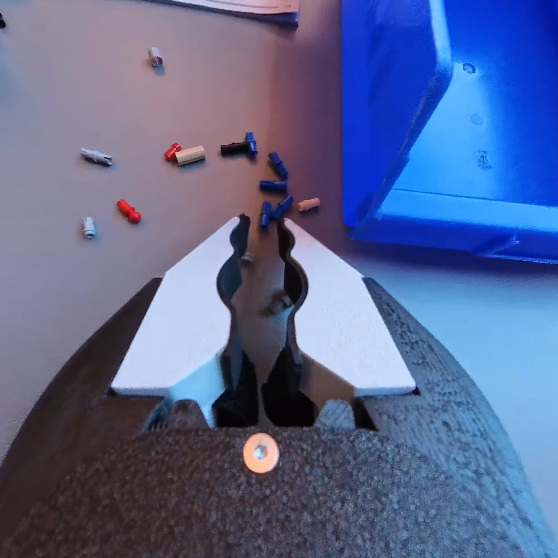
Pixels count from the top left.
From this vantage point, how far off is the spot at (278,413) (cm)? Return JSON.
Answer:
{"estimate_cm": 14.3}
How much distance separates the camera from the spot at (174,339) (cm)? Return JSON.
Answer:
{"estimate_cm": 7.5}
In terms of distance from the camera, by what margin does the spot at (276,78) exceed the spot at (420,330) (cm)? Return JSON.
Answer:
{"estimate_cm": 10.3}
I want to know how far the spot at (3,336) is from the camera. Give it in cm. Return JSON.
Answer:
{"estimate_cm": 13.1}
Find the distance between the spot at (368,108) and the camera. Give it in cm. Return JSON.
Answer:
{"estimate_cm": 12.4}
What is the true 3D distance from the spot at (368,108) to the spot at (174,339) (cm)? Return JSON.
Answer:
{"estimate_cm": 12.2}
Estimate the true distance between the spot at (276,78) and the spot at (69,272). Give it in cm. Return JSON.
Answer:
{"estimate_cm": 17.1}
From the camera, how far is the spot at (69,272) (cm)? Return JSON.
Answer:
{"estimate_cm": 14.1}
